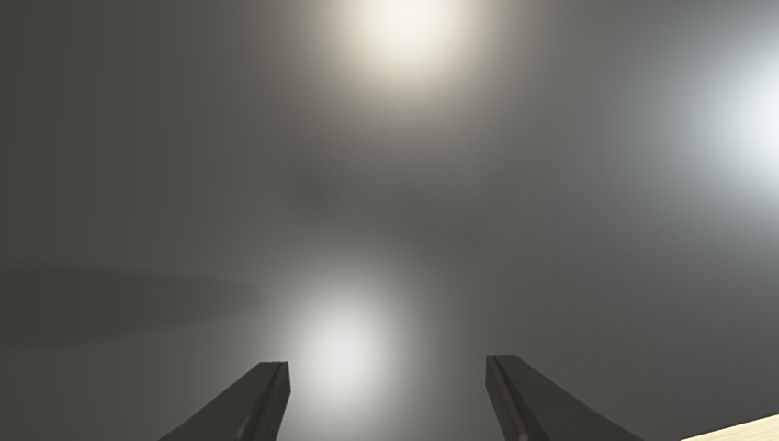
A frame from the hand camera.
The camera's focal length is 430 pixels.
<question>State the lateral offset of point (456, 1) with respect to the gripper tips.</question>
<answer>Right 0.025 meters.</answer>
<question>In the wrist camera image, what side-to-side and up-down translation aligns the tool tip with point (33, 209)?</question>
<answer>Left 0.133 meters, then up 0.035 meters.</answer>
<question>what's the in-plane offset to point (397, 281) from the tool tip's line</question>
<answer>Right 0.005 meters, then up 0.004 meters.</answer>
